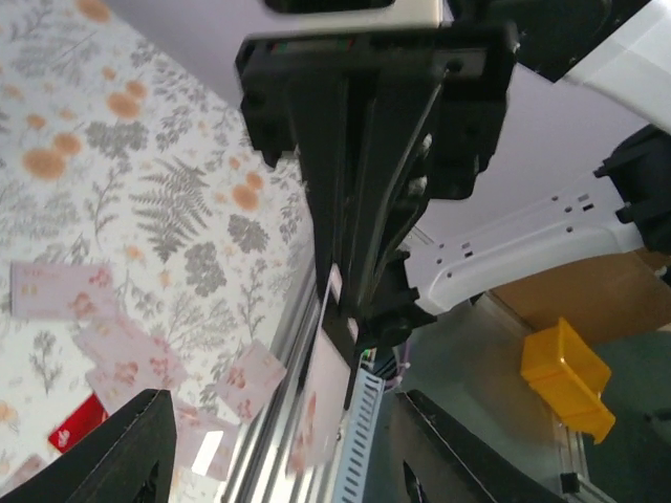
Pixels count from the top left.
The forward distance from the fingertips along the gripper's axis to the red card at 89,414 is 219 mm.
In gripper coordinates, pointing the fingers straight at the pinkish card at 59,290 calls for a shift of 207 mm to the left and 140 mm down.
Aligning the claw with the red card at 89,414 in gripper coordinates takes 165 mm to the left and 221 mm down.
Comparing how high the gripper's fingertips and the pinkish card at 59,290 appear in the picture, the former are lower.
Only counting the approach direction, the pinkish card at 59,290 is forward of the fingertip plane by 290 mm.
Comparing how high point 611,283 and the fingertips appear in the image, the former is higher.
